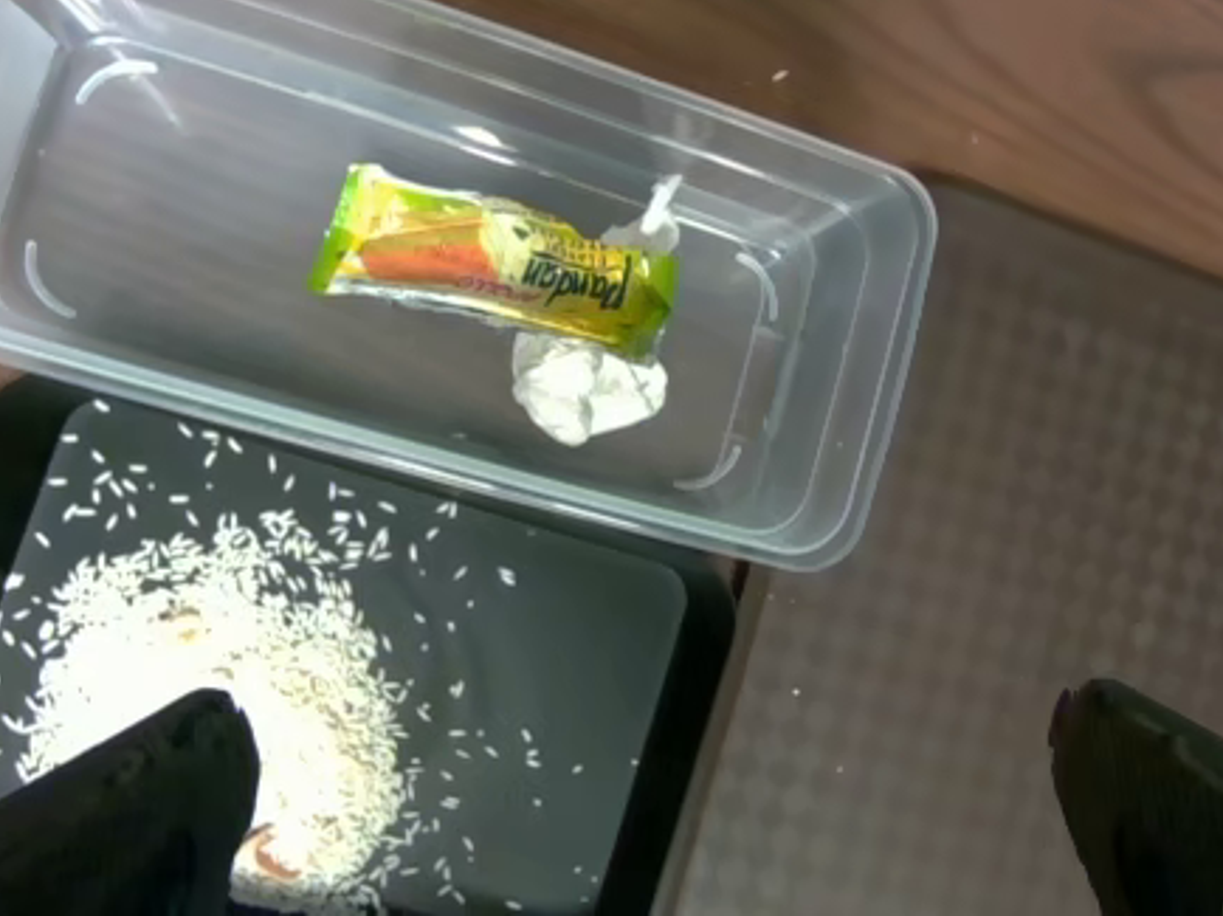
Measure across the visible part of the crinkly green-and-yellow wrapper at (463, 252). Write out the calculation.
Physical size ≈ 13.1 cm
Edges: (333, 225), (672, 297)
Size in the image = √((672 - 333)² + (297 - 225)²) = 347 px
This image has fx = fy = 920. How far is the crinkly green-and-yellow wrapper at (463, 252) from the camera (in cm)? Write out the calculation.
Distance = focal length × physical size / size in the image = 920 × 13.1 / 347 = 34.7 cm
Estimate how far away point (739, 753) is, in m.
0.379
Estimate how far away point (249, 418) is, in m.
0.298
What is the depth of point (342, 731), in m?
0.352
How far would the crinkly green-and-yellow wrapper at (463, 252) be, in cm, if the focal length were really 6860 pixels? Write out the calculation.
Distance = focal length × physical size / size in the image = 6860 × 13.1 / 347 = 259.0 cm
